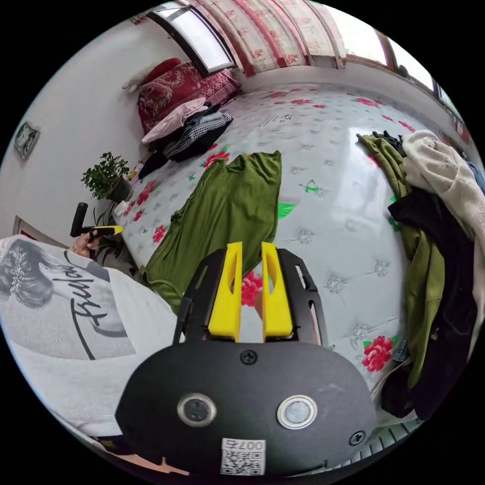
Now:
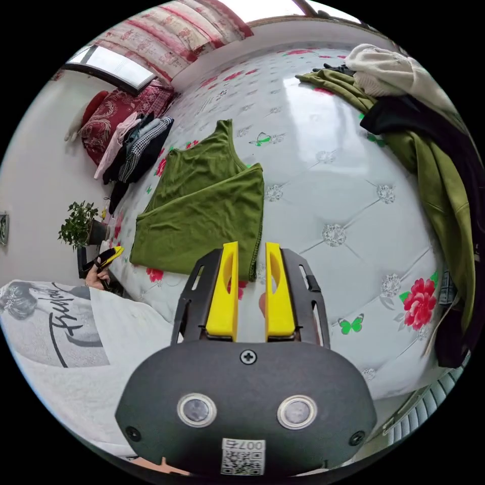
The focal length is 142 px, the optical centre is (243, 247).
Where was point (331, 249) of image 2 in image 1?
[329, 294]
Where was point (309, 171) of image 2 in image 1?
[336, 232]
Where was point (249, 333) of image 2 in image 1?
[248, 336]
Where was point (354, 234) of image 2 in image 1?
[348, 289]
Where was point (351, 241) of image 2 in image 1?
[344, 293]
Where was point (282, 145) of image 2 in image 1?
[324, 200]
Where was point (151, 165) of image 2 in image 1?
[199, 154]
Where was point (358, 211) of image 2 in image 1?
[357, 274]
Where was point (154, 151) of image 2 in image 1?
[207, 143]
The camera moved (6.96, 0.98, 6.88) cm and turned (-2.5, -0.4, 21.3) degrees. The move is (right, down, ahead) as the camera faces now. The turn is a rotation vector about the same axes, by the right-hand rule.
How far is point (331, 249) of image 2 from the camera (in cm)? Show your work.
Same point in image 1: (329, 294)
Lens distortion: too large to triangulate
Estimated depth ≈ 18.2 cm
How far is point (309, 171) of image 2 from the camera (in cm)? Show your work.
Same point in image 1: (336, 232)
Lens distortion: too large to triangulate
Estimated depth ≈ 21.4 cm
